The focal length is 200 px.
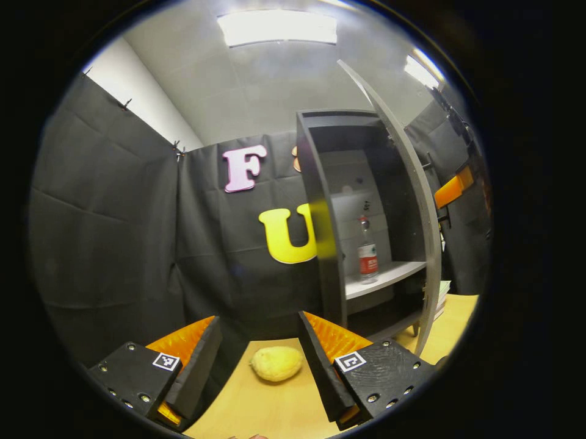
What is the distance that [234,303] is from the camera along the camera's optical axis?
2.959 ft

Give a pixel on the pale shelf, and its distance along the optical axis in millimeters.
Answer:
[387, 277], 582 millimeters

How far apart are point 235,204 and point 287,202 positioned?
30.9 centimetres

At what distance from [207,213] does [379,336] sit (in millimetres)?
1137

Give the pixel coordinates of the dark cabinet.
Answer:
(323,244)

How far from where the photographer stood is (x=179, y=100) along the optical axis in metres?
2.036

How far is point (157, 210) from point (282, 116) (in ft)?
8.479

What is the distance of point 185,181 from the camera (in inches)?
47.02

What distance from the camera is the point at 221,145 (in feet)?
4.330

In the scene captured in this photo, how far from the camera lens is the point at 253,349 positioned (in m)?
0.764

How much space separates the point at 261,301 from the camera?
0.915m

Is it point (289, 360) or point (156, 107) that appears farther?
point (156, 107)

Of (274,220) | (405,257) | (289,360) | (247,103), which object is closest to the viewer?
(289,360)

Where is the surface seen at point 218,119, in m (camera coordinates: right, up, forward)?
(-1.143, 1.884, 2.618)

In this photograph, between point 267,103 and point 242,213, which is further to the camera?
point 267,103

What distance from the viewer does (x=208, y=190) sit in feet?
3.790

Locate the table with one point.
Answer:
(259, 409)

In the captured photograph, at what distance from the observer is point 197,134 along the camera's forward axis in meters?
2.857

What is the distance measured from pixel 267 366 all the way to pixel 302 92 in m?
3.212

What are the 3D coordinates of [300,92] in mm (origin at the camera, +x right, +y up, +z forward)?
(218, 2086, 2251)

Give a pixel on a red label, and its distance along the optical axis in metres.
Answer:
[367,255], 0.609 metres
